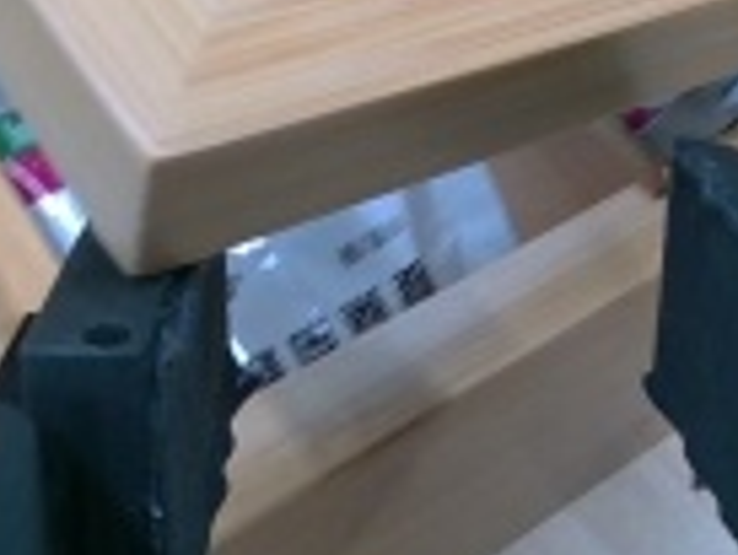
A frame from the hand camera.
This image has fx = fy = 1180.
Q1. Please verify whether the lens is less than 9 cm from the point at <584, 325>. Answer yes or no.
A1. no

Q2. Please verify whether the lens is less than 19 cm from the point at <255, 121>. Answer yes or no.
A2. yes

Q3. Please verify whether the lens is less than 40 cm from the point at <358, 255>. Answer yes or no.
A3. yes

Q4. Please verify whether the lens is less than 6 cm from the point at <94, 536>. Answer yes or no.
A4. no

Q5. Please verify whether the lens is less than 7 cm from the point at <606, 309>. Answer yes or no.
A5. no

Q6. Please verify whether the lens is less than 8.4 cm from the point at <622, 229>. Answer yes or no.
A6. no

